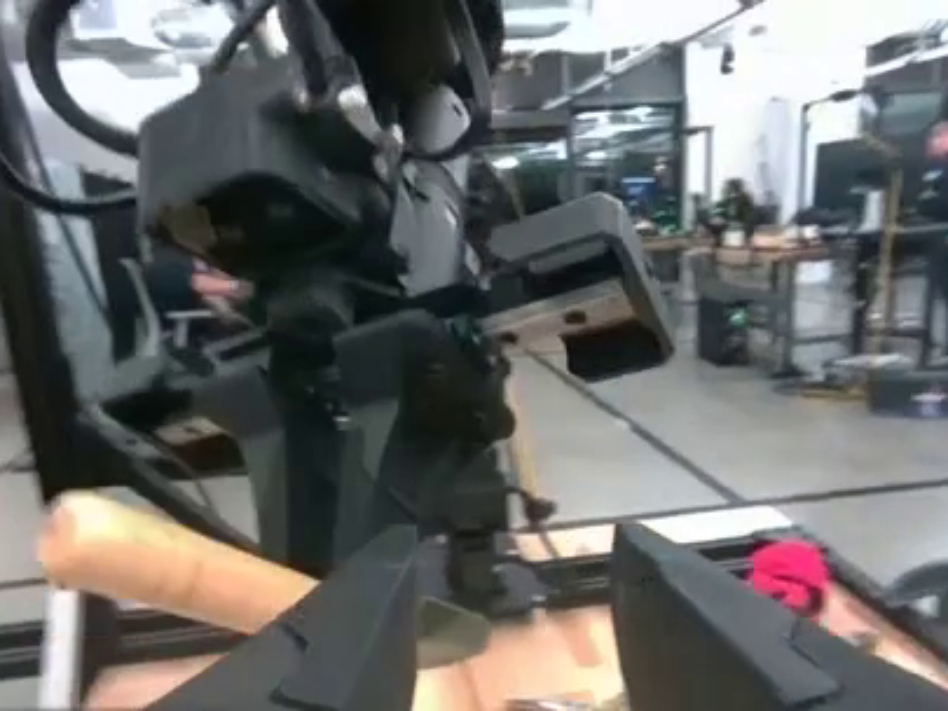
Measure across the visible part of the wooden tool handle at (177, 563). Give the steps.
Physical size ≈ 1.6 cm
Edge pixels: (160, 610), (189, 531)
Apparent size = √((189 − 160)² + (610 − 531)²) = 84 px
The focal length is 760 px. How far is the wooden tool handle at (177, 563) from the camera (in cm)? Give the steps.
Depth = focal length × physical size ÷ apparent size = 760 × 1.6 ÷ 84 = 14.5 cm
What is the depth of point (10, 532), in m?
3.36
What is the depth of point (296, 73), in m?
0.19
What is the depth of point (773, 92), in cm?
530.9
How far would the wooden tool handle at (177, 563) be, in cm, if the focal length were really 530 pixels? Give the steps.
Depth = focal length × physical size ÷ apparent size = 530 × 1.6 ÷ 84 = 10.1 cm
